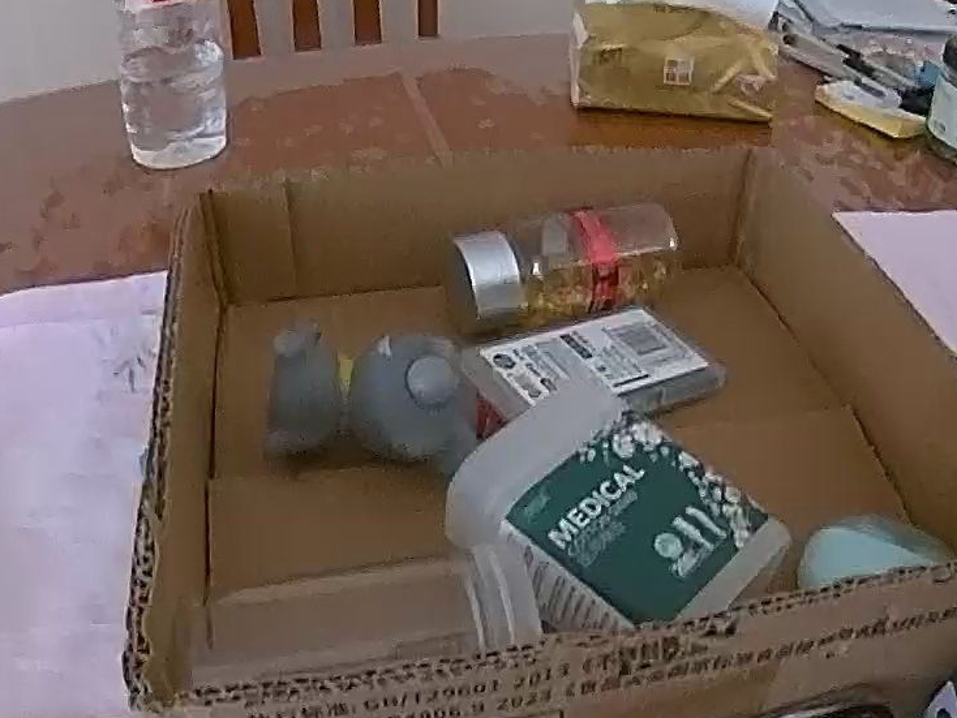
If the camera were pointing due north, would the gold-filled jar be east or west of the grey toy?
east
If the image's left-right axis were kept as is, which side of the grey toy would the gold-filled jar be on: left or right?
right
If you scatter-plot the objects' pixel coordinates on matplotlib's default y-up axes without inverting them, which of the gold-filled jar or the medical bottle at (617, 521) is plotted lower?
the gold-filled jar
